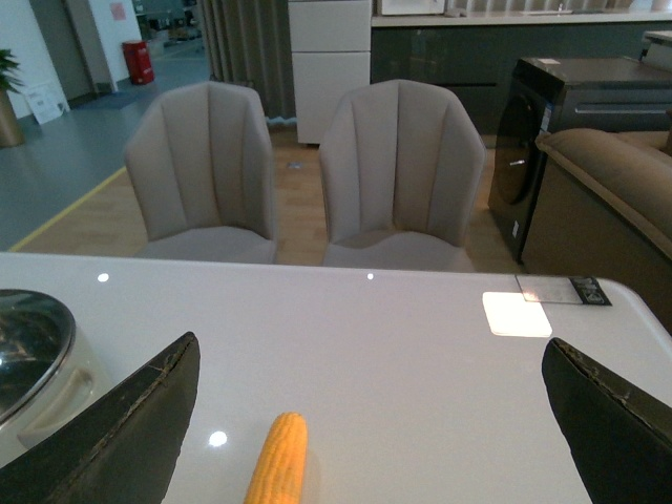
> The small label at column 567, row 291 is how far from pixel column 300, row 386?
roughly 18.8 inches
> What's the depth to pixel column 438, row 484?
roughly 16.8 inches
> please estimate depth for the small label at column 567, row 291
roughly 27.5 inches
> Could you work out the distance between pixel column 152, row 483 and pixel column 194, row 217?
roughly 56.4 inches
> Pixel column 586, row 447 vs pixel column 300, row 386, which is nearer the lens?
pixel column 586, row 447
